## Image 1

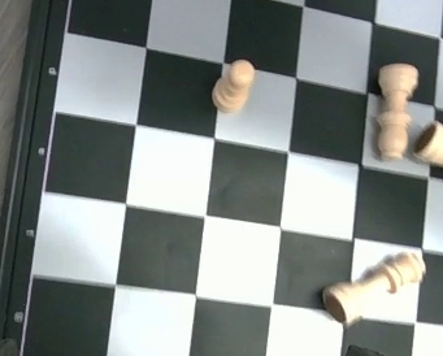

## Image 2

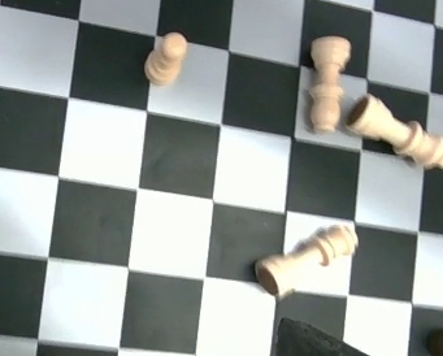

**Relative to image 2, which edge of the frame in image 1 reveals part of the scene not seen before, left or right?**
left

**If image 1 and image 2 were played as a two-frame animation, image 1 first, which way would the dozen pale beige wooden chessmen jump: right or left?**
left

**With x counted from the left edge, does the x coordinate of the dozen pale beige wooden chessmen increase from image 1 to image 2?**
no

